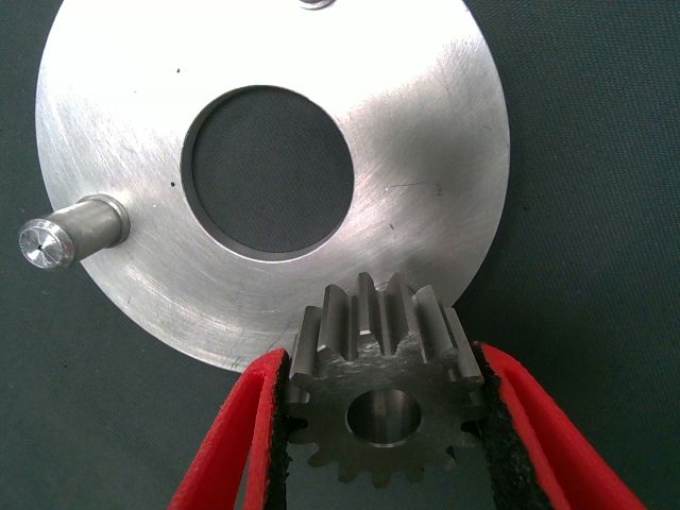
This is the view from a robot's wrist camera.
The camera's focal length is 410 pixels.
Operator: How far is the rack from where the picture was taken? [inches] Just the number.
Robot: not in the image
Operator: Point to a small steel planetary gear.
Robot: (x=383, y=398)
Operator: Where in the image do you see the shiny carrier disc, and how far from the camera (in inches)?
Robot: (x=425, y=159), 4.2 inches
